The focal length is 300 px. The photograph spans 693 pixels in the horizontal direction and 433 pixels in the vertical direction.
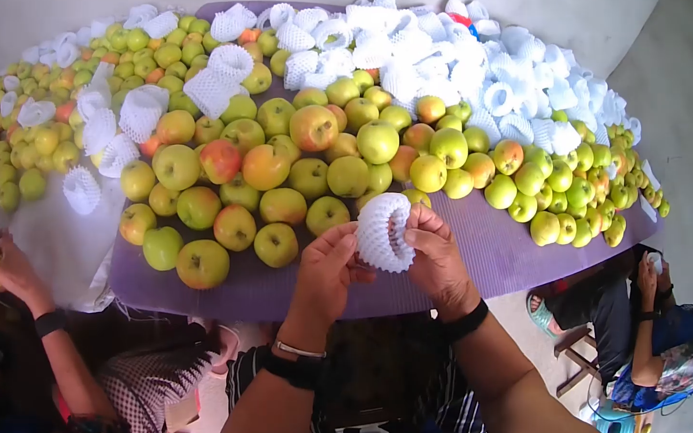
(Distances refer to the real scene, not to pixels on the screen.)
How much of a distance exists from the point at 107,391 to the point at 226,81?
52.3cm

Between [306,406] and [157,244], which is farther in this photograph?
[157,244]

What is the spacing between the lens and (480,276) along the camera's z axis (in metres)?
0.47

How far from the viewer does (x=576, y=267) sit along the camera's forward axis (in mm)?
538

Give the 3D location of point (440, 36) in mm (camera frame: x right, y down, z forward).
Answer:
(242, -430, 593)

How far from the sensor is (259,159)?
0.39 metres

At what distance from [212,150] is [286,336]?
256 millimetres

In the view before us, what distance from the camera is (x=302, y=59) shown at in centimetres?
49.4

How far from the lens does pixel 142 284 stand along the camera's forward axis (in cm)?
35.6

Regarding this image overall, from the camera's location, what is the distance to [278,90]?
1.834 feet

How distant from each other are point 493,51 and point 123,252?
0.89m

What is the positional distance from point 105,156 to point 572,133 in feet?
3.02

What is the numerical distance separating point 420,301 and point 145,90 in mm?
584

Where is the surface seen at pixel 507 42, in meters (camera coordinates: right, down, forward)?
(0.516, -0.517, 0.692)

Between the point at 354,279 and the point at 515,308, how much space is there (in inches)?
34.42

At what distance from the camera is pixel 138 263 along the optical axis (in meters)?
0.37

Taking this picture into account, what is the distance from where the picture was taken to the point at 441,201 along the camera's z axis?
1.716 ft

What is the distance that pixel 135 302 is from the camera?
335 mm

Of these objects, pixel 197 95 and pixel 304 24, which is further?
pixel 304 24

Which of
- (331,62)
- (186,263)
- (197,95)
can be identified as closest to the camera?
(186,263)

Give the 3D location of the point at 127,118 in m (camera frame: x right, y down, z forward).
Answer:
(-0.356, -0.155, 0.362)

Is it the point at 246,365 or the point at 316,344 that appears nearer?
the point at 316,344

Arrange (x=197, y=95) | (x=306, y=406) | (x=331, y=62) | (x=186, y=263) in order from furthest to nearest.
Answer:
(x=331, y=62), (x=197, y=95), (x=186, y=263), (x=306, y=406)
